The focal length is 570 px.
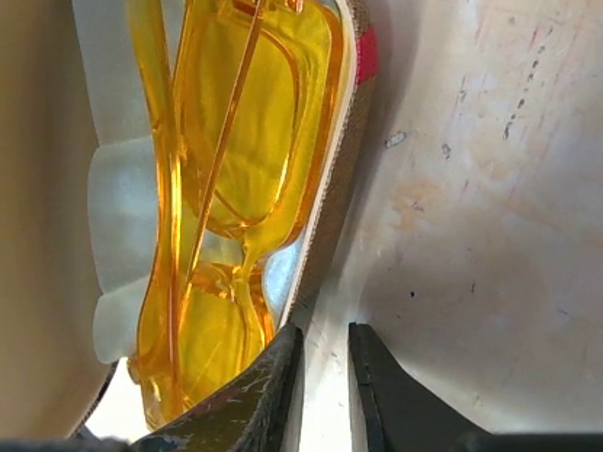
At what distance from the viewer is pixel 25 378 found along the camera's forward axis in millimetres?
136

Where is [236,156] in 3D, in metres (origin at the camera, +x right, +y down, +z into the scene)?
(-0.016, -0.017, 0.142)

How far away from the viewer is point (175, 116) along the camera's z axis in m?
0.144

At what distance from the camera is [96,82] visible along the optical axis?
0.450 feet

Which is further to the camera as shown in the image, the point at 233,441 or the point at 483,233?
the point at 483,233

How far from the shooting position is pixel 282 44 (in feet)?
0.426

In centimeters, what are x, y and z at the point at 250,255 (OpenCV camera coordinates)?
(-1.3, 0.8, 14.9)

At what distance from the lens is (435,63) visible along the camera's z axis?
4.58 inches

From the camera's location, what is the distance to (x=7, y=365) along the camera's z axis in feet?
0.425

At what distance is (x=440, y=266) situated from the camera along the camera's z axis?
0.128 meters

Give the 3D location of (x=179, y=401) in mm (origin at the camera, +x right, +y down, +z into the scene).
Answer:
(-35, 51, 167)

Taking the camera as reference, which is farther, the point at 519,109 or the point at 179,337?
the point at 179,337

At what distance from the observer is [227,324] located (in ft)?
0.520

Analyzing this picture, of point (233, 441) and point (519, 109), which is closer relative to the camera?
point (233, 441)

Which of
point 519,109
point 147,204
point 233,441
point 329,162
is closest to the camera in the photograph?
point 233,441

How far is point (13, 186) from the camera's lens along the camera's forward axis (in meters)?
0.125

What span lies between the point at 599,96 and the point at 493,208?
1.16 inches

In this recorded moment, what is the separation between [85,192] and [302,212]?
0.178ft

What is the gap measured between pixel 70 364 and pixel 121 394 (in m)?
0.127

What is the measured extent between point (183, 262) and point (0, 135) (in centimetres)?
5.4

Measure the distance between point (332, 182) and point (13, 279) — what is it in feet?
0.239

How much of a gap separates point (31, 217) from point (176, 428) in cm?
7.3

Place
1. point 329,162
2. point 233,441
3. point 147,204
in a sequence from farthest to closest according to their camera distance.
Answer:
point 147,204 → point 329,162 → point 233,441
